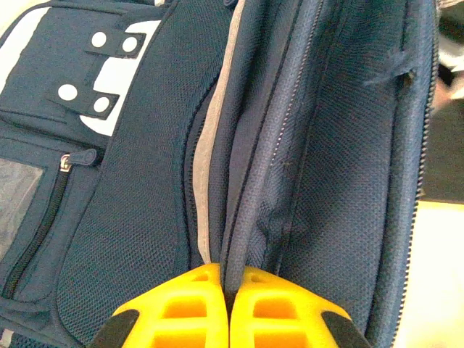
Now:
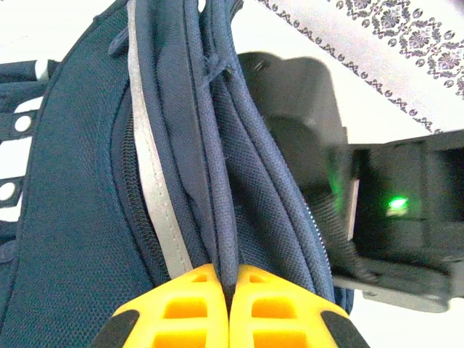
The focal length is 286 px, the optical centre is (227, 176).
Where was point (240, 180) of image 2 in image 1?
moved
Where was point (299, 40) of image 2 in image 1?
out of view
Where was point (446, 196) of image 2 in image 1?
out of view
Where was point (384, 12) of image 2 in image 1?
out of view
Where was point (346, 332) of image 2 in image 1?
on the gripper
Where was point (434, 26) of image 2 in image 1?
out of view
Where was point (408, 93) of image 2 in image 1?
out of view
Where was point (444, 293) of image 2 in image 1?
out of view
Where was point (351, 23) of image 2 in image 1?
out of view
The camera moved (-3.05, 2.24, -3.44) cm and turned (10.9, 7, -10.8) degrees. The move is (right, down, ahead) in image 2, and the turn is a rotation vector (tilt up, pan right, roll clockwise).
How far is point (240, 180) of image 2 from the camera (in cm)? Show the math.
Match in image 1: it moved, so can't triangulate
Depth by eye ≈ 9.4 cm
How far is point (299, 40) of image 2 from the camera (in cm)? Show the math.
Match in image 1: out of view, so can't triangulate
Depth by eye ≈ 51.8 cm
